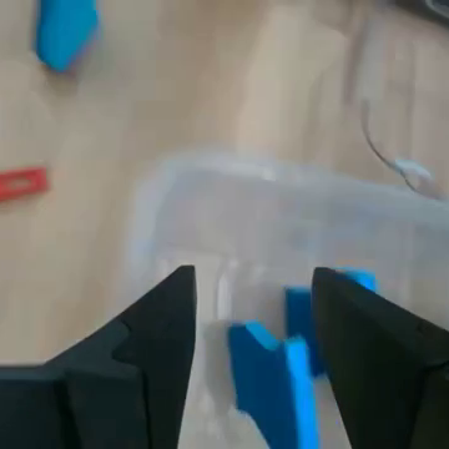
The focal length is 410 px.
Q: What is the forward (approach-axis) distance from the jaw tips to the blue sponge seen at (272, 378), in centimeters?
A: 10.0 cm.
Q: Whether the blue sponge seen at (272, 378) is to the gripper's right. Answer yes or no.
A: Yes.
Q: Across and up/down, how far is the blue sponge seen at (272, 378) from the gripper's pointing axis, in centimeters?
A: Right 2.4 cm, down 11.7 cm.
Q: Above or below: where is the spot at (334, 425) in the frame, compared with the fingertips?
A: Below.
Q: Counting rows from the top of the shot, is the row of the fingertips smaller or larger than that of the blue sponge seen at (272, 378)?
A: Smaller.
